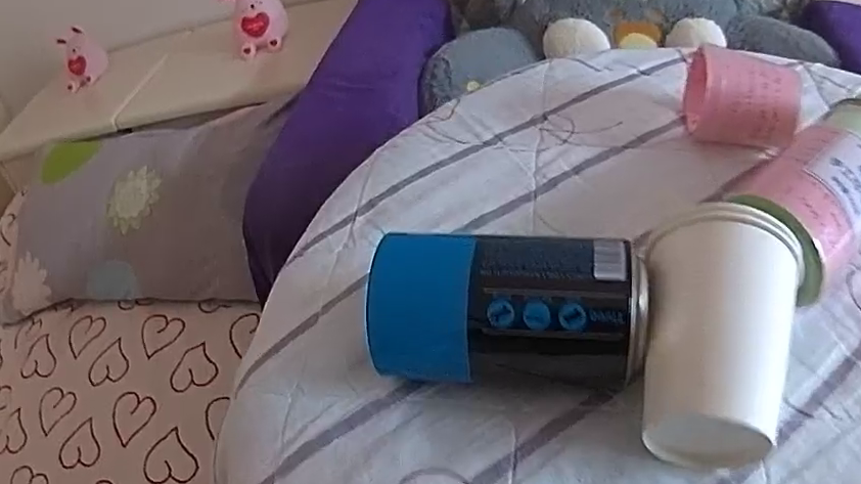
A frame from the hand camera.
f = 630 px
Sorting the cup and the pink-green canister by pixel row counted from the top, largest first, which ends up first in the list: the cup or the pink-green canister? the cup
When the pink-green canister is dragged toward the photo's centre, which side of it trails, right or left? right
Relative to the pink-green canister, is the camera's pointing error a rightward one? no
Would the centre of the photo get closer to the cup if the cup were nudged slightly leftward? yes
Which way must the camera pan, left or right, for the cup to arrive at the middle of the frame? right
